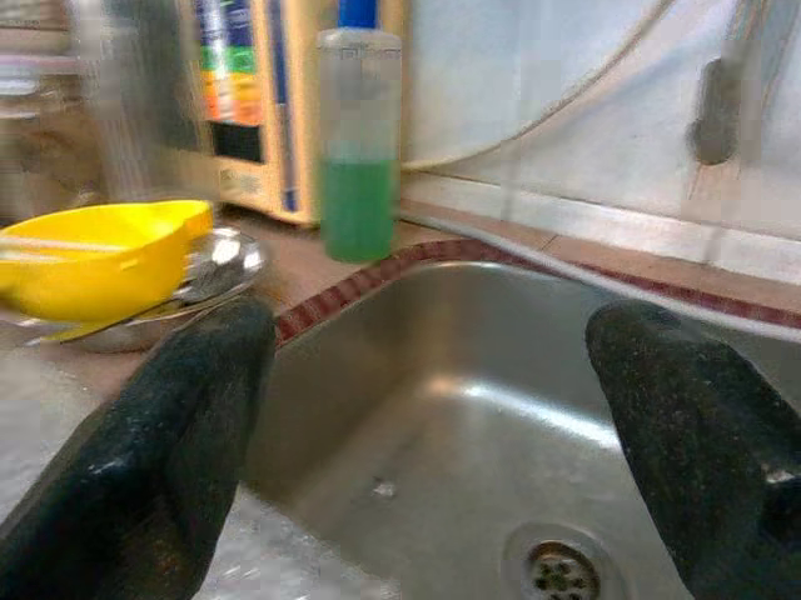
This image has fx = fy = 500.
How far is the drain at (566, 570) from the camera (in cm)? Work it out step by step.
True span ≈ 4.6 cm
Endpoints: (530, 570), (595, 570)
Span in pixels = 595 − 530 = 65 px
Distance = focal length × true span / span in pixels = 500 × 4.6 / 65 = 35.4 cm
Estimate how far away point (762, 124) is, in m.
0.38
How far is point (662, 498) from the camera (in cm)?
7.5
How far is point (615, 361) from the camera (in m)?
0.09
